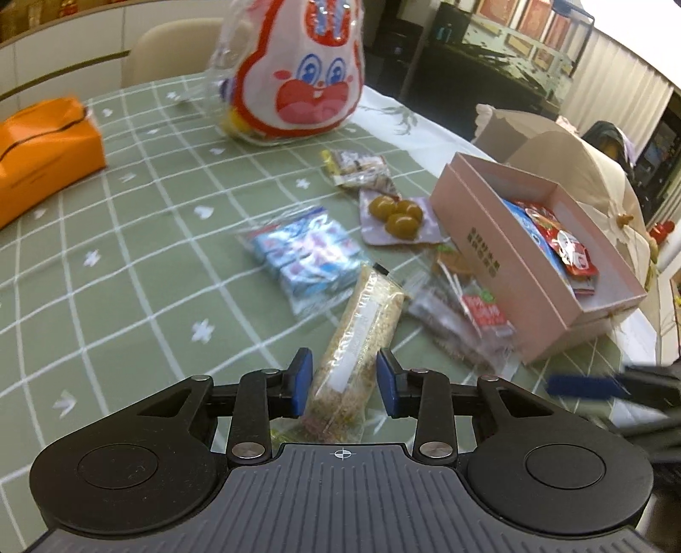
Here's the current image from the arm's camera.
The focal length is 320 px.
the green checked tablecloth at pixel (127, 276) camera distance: 17.9 cm
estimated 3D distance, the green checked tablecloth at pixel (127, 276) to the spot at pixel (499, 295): 27.4 cm
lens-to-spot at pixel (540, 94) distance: 134.8 cm
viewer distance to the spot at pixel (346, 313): 15.7 cm
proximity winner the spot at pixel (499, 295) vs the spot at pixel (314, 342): the spot at pixel (314, 342)
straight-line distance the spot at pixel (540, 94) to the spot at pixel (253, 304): 200.9 cm
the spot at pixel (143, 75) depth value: 51.7 cm
